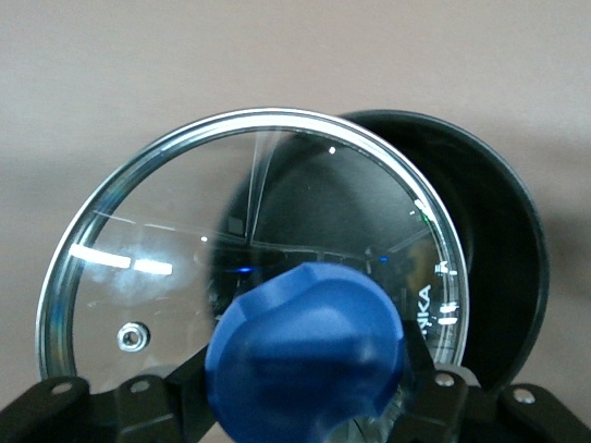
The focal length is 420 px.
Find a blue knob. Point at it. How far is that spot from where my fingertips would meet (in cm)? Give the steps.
Where the fingertips would meet: at (321, 355), depth ≈ 16.4 cm
Blue knob: at (307, 349), depth ≈ 12.7 cm
Ahead = object depth - fingertip depth = 12.7 - 16.4 = -3.7 cm
Right of the fingertips ≈ -0.2 cm
Down from the fingertips ≈ -1.6 cm
Straight-line distance = √(ahead² + right² + down²) = √((-3.7)² + (-0.2)² + (-1.6)²) = 4.0 cm
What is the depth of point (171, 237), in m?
0.196
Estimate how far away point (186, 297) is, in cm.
19.4
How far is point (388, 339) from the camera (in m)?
0.132
